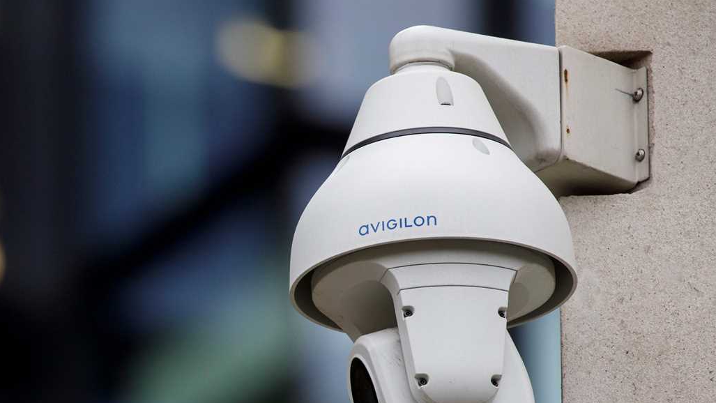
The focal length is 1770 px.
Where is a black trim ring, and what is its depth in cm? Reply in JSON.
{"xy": [427, 130], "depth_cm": 139.5}
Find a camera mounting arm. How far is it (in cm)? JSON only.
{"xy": [549, 104], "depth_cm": 164.1}
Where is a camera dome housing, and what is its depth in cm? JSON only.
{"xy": [429, 185], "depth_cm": 132.7}
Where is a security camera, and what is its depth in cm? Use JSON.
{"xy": [448, 262], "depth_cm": 133.1}
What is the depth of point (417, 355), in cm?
131.7
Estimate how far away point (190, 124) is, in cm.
191.4
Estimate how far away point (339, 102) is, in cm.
196.0
